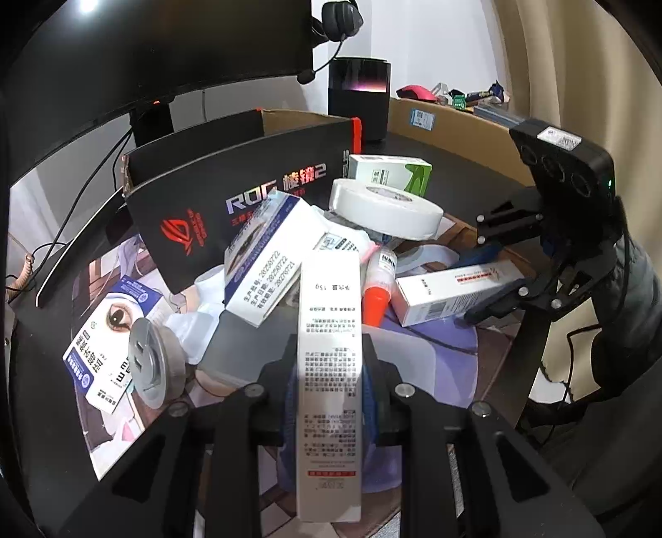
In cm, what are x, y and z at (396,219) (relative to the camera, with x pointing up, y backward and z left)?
(3.6, -18.2, -4.8)

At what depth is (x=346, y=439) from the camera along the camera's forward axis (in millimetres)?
87

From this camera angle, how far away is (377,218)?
0.607ft

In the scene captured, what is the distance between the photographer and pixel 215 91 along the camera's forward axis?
0.481 meters

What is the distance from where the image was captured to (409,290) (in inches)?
6.73

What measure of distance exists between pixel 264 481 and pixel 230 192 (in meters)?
0.203

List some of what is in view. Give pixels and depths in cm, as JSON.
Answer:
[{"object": "grey metal disc", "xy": [150, 365], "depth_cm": 11.5}, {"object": "worktop", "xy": [469, 165], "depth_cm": 47.4}, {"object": "black ROG box", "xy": [248, 186], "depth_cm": 19.8}, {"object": "frosted plastic case", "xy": [411, 357], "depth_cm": 14.3}, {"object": "long white carton", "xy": [329, 353], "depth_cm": 10.4}]

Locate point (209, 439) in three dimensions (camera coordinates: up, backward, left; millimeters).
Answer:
(-55, -62, 39)

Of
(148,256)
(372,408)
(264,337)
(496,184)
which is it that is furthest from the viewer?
(496,184)

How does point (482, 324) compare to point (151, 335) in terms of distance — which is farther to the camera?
point (482, 324)

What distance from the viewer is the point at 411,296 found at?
0.547 ft

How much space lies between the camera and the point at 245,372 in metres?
0.133

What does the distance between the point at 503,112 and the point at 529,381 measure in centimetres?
60.6

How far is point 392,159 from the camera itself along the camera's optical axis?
0.262 meters

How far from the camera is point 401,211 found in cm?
17.9

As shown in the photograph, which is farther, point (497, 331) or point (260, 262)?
point (497, 331)

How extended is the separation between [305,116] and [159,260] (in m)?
0.256

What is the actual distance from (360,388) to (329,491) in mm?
49
